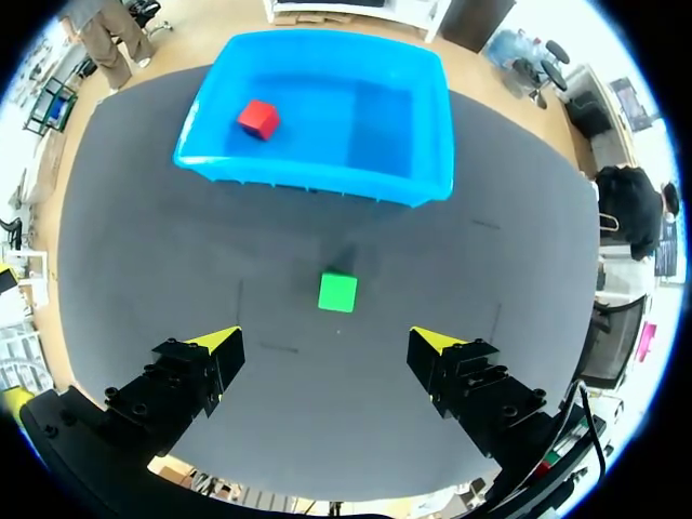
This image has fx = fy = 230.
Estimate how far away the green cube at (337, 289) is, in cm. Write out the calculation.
Physical size ~ 3.2 cm
Edges: (335, 311), (340, 273)
Size in pixels = sqrt((340 - 335)**2 + (311 - 273)**2) = 38 px
Depth = focal length * physical size / size in pixels = 230 * 3.2 / 38 = 19.4 cm
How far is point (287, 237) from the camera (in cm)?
21.8
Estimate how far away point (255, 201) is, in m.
0.217
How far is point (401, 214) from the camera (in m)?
0.221
